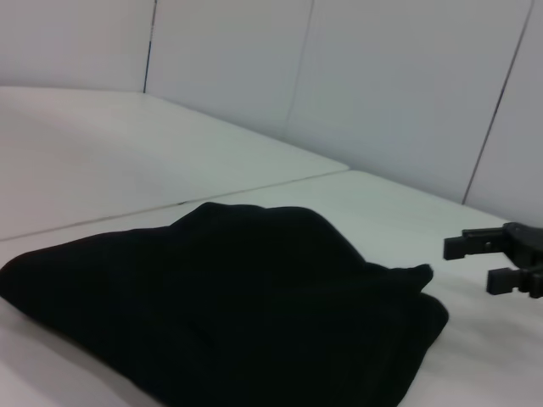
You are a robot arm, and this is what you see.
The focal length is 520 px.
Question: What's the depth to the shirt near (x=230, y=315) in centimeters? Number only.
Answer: 35.2

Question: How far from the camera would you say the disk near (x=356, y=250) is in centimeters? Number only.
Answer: Not in the image.

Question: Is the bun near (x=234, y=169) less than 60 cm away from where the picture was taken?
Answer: Not visible.

